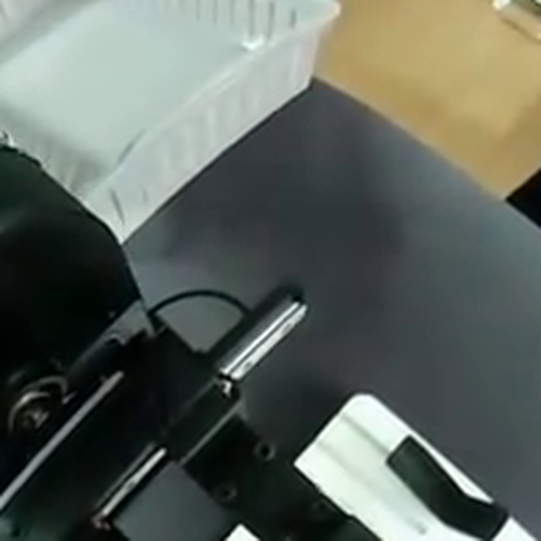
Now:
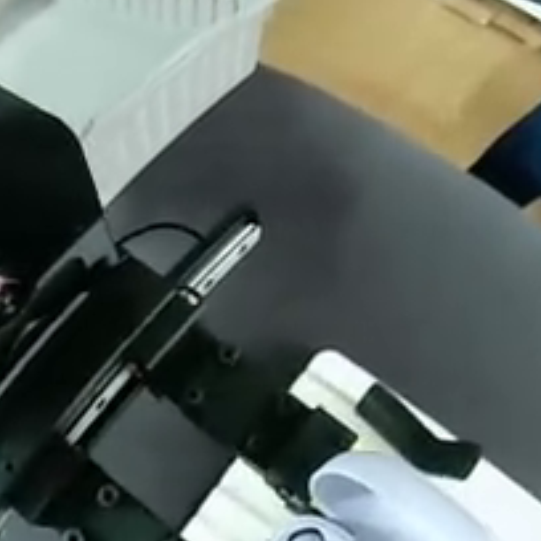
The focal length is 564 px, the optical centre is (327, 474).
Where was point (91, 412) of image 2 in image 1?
[121, 492]
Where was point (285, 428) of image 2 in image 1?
[317, 533]
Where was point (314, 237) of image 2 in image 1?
[357, 272]
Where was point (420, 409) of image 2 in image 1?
[453, 465]
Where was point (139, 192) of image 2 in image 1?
[181, 208]
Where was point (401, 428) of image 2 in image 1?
[432, 486]
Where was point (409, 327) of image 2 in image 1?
[447, 375]
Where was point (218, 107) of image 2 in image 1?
[268, 124]
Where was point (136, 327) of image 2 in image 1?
[171, 418]
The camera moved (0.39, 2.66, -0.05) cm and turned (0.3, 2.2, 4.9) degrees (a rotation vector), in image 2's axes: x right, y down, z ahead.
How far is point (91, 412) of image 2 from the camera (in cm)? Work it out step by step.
Same point in image 1: (121, 492)
Lens distortion: too large to triangulate
Depth ~ 13.6 cm
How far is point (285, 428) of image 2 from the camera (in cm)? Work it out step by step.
Same point in image 1: (317, 533)
Lens distortion: small
Without the rotation = (317, 533) rotated by (-0.3, -2.2, -4.9) degrees = (301, 538)
Shift in y = 538 - 428 = 110 px
Pixels from centre = 538 - 474 = 64 px
Depth = (focal length * move down - pixels from centre * move ahead) / shift = (564 * 2.66 - 64 * (-0.05)) / 110 = (1500.24 - (-3.2)) / 110 = 1503.44 / 110 = 13.7 cm
